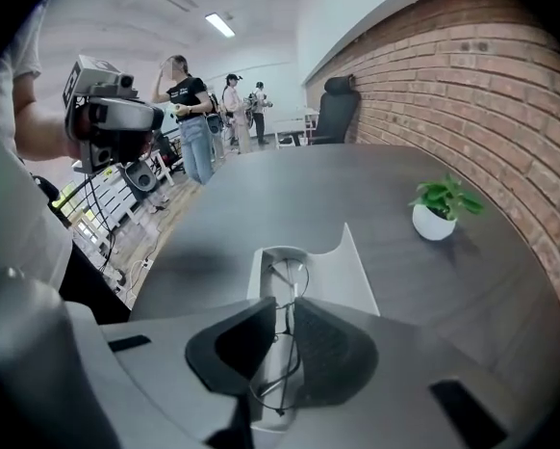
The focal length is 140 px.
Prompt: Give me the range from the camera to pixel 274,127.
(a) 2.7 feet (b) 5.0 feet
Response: (b)

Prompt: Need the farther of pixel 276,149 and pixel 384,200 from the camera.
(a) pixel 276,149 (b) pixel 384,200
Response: (a)

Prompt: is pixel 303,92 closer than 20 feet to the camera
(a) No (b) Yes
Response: (b)

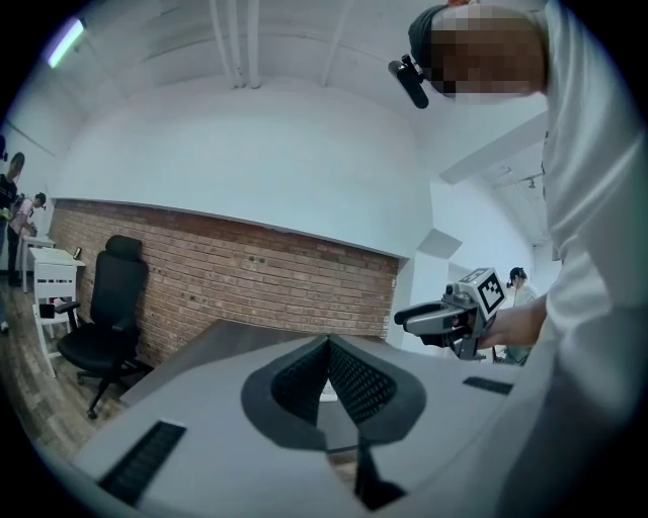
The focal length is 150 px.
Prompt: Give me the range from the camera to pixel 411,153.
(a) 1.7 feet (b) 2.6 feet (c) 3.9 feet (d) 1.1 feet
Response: (c)

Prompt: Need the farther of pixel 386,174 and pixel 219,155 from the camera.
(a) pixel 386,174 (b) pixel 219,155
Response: (a)

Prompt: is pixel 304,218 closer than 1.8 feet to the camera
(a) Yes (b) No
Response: (b)

